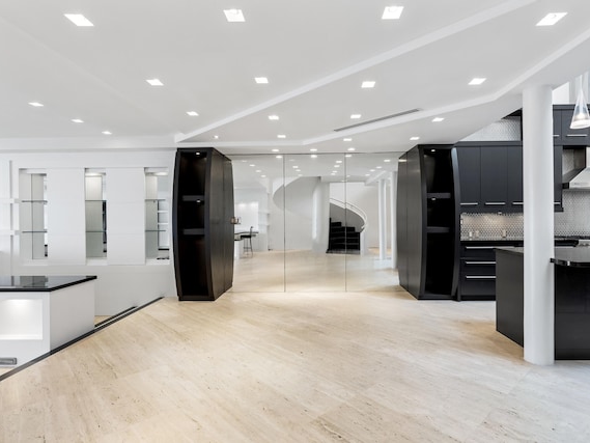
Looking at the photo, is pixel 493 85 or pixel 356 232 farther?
pixel 356 232

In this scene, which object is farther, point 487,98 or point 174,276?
point 174,276

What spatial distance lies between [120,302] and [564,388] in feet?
22.2

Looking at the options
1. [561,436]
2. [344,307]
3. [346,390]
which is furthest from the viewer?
[344,307]

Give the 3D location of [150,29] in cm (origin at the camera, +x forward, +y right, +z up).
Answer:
(239, -103, 138)

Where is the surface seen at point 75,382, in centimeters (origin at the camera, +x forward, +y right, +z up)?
(287, -187, -138)

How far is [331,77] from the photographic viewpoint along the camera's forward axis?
10.1 feet

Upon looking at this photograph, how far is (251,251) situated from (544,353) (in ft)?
16.5

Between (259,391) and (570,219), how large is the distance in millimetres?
6471

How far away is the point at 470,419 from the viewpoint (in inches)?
86.1

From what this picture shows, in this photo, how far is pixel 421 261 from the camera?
541cm

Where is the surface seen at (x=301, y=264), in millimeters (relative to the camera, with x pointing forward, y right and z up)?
(6602, 137, -864)

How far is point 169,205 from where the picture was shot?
21.2 feet

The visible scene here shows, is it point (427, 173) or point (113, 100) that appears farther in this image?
point (427, 173)

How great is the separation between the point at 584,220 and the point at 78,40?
7.89 m

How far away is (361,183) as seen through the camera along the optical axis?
6.45 meters

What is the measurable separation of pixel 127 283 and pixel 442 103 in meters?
6.18

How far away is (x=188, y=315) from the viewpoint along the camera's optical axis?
4.86m

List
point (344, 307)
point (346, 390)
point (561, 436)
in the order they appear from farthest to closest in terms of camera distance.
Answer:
point (344, 307), point (346, 390), point (561, 436)

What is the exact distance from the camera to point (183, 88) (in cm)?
349

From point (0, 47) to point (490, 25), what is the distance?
3.83 meters

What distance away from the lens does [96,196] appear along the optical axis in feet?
21.5

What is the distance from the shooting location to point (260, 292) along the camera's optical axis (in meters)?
6.33
